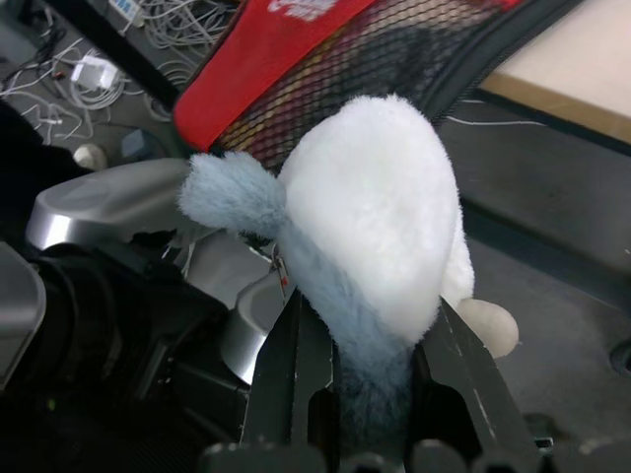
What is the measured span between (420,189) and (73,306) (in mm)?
207

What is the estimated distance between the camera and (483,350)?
66 mm

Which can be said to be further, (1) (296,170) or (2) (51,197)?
(2) (51,197)

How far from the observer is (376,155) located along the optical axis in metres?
0.070

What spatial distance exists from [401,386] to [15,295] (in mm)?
198

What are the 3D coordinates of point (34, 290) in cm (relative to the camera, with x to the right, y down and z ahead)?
(-13.9, 2.7, 19.4)

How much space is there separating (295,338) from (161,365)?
195mm

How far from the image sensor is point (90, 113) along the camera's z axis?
124.6 centimetres

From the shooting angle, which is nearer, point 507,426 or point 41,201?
point 507,426

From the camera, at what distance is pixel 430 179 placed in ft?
0.228

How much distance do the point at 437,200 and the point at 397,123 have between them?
0.65 inches

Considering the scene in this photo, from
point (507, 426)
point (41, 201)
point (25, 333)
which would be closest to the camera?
point (507, 426)

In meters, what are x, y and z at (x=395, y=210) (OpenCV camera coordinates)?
(0.015, -0.004, 0.066)

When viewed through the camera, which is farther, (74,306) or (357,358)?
(74,306)

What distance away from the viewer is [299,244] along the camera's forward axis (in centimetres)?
7.0

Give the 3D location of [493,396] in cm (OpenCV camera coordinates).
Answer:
(2.8, 2.5, 5.9)

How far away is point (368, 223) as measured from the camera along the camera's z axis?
6.5cm

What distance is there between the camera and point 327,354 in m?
0.063

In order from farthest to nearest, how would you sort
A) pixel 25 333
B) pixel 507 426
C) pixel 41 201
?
pixel 41 201 > pixel 25 333 > pixel 507 426

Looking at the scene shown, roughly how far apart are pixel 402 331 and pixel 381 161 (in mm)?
30

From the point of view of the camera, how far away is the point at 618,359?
0.761 metres

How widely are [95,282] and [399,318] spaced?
22.0 cm

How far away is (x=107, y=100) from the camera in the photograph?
1.230m
